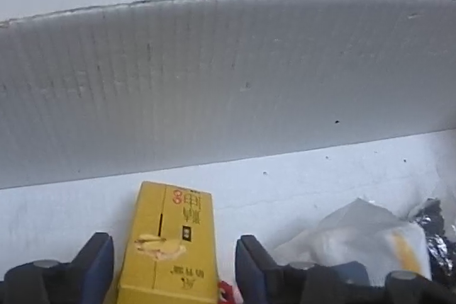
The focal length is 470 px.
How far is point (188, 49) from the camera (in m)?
0.154
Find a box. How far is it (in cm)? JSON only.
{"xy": [286, 106], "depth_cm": 19.3}
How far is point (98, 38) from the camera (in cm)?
14.3
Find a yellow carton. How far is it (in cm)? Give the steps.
Position in the image: (167, 287)
Edge pixels: (121, 270), (217, 289)
Span in pixels = sqrt((217 - 121)^2 + (289 - 270)^2) = 98 px
Actual span: about 3.1 cm
Depth = focal length * actual span / span in pixels = 470 * 3.1 / 98 = 14.9 cm
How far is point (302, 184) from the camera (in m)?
0.226
